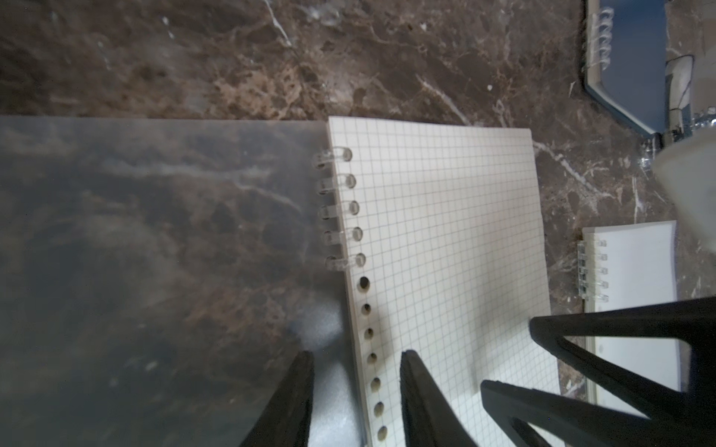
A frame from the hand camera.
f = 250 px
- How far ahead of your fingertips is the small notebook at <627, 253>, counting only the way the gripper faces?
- 11.4cm
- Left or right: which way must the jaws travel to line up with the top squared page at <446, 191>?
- Right
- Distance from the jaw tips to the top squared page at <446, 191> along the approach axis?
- 6.1cm
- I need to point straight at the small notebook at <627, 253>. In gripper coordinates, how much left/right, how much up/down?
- Right by 22.9cm, then down by 3.0cm
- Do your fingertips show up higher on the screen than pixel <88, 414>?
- Yes
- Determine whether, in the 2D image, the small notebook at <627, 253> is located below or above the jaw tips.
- Above
